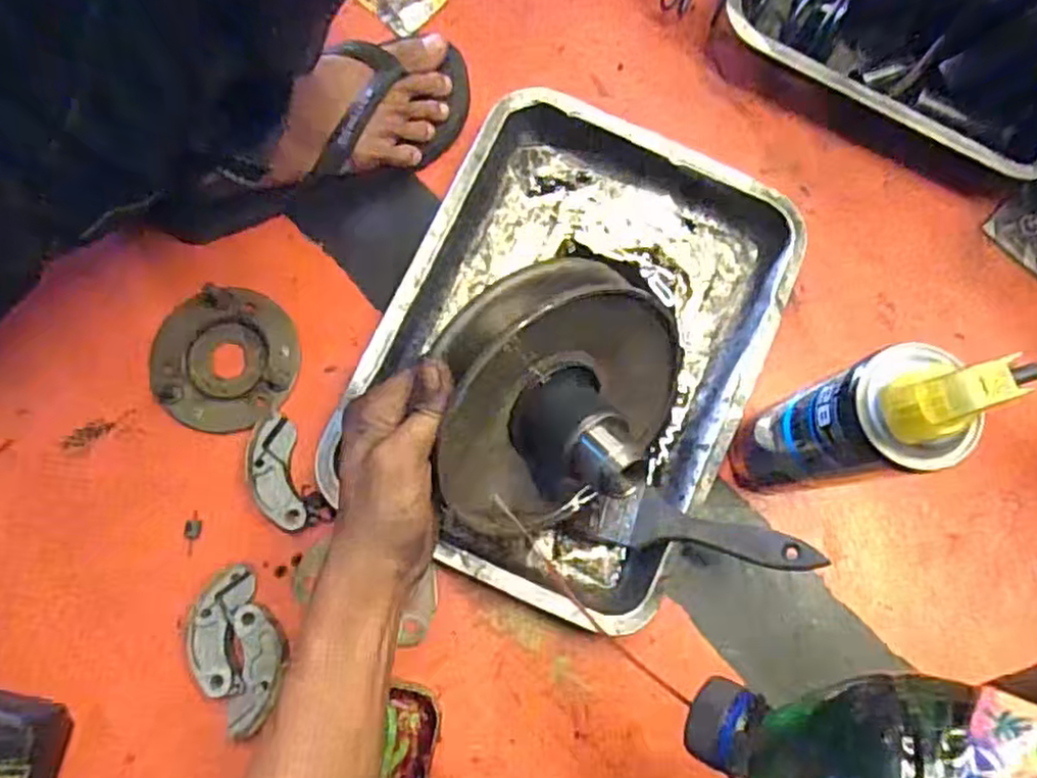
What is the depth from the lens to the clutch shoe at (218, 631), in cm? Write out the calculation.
Edge pixels: (235, 563), (211, 699)
Physical size across the line of sight ≈ 9.6 cm
Size in the image = √((235 - 211)² + (699 - 563)²) = 138 px
Focal length ≈ 720 px
Depth = focal length · physical size / size in the image = 720 · 9.6 / 138 = 50.1 cm
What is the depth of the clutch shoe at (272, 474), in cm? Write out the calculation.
Edge pixels: (271, 418), (288, 533)
Physical size across the line of sight ≈ 8.4 cm
Size in the image = √((288 - 271)² + (533 - 418)²) = 116 px
Depth = focal length · physical size / size in the image = 720 · 8.4 / 116 = 52.1 cm
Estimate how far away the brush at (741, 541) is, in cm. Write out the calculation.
Edge pixels: (588, 522), (830, 562)
Physical size across the line of sight ≈ 16.2 cm
Size in the image = √((830 - 588)² + (562 - 522)²) = 245 px
Depth = focal length · physical size / size in the image = 720 · 16.2 / 245 = 47.6 cm
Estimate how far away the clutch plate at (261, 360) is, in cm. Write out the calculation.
Edge pixels: (148, 359), (301, 359)
Physical size across the line of sight ≈ 11.4 cm
Size in the image = 301 - 148 = 153 px
Depth = focal length · physical size / size in the image = 720 · 11.4 / 153 = 53.6 cm
